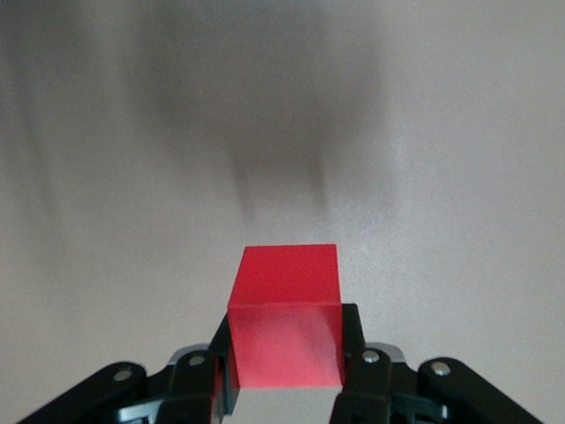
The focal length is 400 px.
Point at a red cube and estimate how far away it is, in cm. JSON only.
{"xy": [283, 306], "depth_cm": 12.6}
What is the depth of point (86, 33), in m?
0.221
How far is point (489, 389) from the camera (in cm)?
9.9
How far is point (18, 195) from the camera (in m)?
0.238
